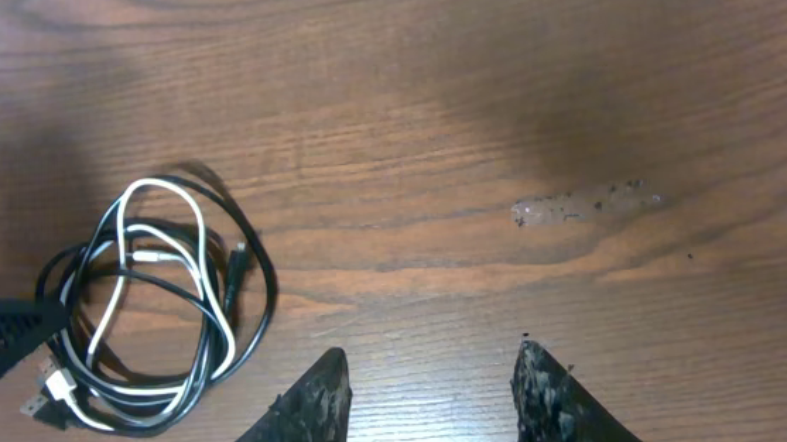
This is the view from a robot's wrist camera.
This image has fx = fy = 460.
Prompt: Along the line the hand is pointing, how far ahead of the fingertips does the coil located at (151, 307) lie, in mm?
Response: approximately 172 mm

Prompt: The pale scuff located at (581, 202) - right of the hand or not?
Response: yes

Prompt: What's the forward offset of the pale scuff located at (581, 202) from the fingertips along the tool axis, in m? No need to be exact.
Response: approximately 0.17 m

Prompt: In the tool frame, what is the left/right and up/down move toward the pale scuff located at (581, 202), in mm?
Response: right 89 mm, down 24 mm

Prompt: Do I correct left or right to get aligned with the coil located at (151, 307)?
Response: left

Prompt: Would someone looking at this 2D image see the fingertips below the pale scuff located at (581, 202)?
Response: yes

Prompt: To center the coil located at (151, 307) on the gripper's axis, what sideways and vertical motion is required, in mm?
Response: left 175 mm, down 97 mm

